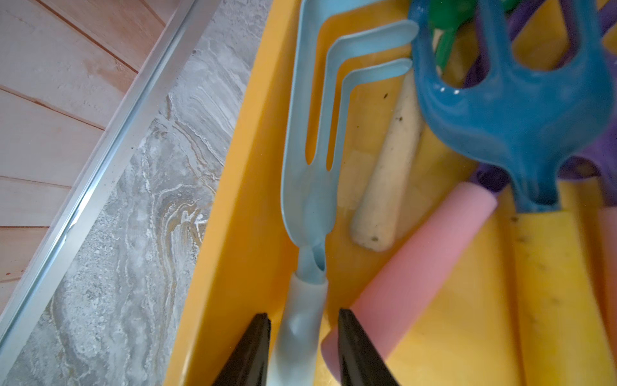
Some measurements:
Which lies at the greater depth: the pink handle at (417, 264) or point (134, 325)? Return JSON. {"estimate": "point (134, 325)"}
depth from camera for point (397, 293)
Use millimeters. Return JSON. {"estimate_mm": 92}
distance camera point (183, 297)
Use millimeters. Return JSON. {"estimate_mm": 142}
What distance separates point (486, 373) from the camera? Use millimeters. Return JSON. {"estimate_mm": 102}
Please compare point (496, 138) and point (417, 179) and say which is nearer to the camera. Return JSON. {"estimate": "point (496, 138)"}
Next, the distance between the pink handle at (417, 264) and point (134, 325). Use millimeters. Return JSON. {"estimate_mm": 183}
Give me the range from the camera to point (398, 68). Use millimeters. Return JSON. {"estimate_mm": 114}
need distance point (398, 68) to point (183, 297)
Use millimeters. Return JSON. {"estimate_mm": 182}
